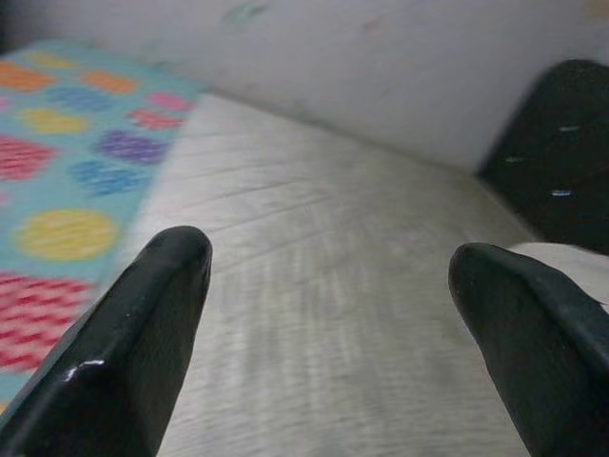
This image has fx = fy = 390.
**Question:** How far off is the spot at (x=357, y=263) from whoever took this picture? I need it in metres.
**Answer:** approx. 0.821 m

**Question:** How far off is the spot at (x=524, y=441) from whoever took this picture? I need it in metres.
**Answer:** approx. 0.072 m

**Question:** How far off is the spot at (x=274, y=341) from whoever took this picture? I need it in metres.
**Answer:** approx. 0.576 m

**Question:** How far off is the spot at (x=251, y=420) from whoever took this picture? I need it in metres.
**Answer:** approx. 0.467 m

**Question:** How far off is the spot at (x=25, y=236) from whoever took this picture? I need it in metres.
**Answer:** approx. 0.576 m

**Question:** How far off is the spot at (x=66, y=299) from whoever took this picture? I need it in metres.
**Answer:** approx. 0.515 m

